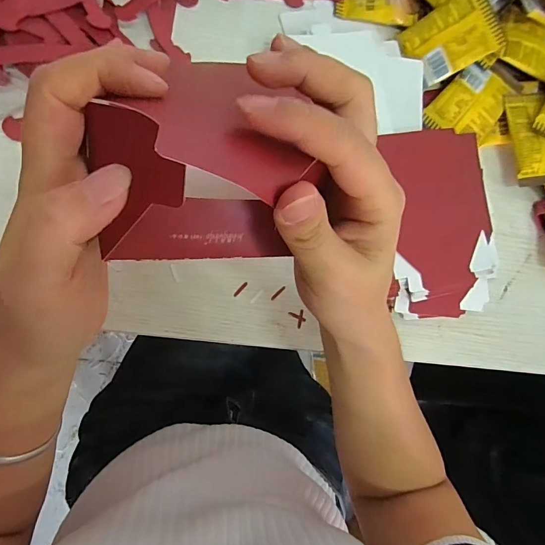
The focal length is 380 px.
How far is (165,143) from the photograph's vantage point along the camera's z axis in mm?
109

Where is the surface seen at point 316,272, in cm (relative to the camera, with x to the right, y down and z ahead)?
(1.7, 0.1, 15.9)

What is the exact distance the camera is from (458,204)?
0.392 meters

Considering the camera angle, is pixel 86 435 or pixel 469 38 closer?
pixel 469 38

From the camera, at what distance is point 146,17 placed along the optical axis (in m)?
0.355

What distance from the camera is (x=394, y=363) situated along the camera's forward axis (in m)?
0.234

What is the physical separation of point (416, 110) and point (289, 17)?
158mm

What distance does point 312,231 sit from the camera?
14.7 cm

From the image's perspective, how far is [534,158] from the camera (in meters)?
0.409

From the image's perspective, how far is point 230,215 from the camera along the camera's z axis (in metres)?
0.172

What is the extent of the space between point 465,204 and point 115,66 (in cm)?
36.0

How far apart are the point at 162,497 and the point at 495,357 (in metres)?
0.336

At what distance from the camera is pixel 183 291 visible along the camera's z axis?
32.6 centimetres

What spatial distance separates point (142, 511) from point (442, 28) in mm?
499

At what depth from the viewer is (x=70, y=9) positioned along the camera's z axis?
1.052ft

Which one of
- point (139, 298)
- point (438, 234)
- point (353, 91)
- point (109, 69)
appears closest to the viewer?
point (109, 69)

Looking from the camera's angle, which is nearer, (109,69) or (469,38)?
(109,69)

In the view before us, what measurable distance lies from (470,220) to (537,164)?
96 mm

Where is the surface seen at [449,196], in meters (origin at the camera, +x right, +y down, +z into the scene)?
(0.173, -0.073, 0.395)

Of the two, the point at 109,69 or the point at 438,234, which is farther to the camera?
the point at 438,234

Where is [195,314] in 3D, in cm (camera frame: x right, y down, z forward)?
(-6.9, 3.8, 32.5)

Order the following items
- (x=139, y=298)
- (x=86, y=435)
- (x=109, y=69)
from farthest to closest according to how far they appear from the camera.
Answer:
(x=86, y=435) → (x=139, y=298) → (x=109, y=69)

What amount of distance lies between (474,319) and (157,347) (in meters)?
0.350
